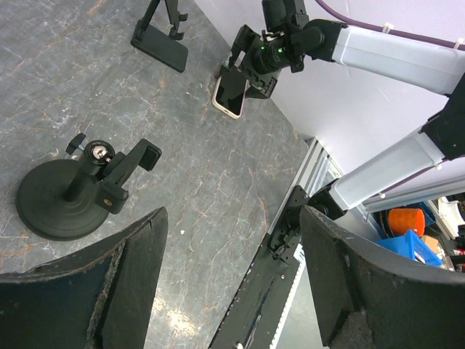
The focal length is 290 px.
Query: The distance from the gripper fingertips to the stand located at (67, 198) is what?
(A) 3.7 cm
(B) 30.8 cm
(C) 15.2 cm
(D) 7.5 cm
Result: B
